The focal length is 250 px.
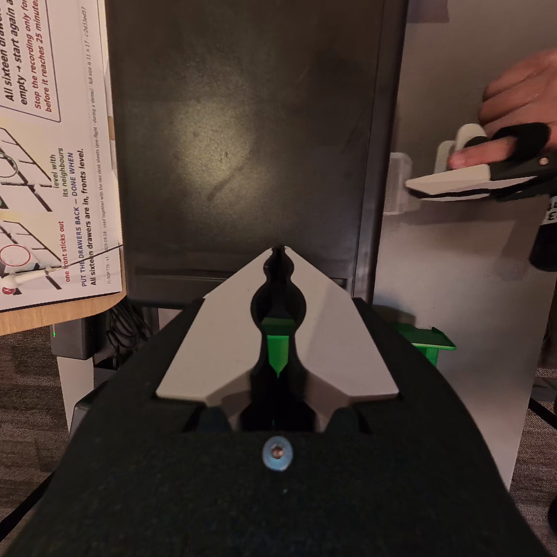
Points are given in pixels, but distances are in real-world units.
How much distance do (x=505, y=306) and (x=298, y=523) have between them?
1.481 feet

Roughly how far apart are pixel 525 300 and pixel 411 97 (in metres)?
0.32

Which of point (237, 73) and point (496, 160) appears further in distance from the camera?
point (496, 160)

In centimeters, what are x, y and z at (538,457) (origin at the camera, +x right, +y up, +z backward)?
(112.6, -77.5, -108.5)

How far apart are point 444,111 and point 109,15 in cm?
35.9

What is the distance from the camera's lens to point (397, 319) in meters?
0.37

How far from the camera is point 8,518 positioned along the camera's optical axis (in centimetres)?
64.3

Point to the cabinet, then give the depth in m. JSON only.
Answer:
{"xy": [241, 139], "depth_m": 0.145}

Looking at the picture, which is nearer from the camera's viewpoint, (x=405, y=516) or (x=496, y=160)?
(x=405, y=516)

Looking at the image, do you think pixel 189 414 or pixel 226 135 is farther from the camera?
pixel 226 135

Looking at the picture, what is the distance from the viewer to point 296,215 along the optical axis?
0.15 meters

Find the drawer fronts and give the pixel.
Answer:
(401, 178)

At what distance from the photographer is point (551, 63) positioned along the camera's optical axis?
0.20 m

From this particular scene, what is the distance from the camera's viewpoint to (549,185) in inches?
9.03

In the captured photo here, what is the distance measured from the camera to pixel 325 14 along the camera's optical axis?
12.9 centimetres

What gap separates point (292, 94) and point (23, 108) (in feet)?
0.65

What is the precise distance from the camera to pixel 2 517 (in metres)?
1.42

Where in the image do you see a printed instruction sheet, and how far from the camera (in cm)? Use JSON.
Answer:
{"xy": [45, 139], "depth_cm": 19.6}

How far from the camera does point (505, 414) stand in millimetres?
389

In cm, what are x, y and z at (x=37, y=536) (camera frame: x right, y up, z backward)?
(-4.1, -4.3, -4.3)
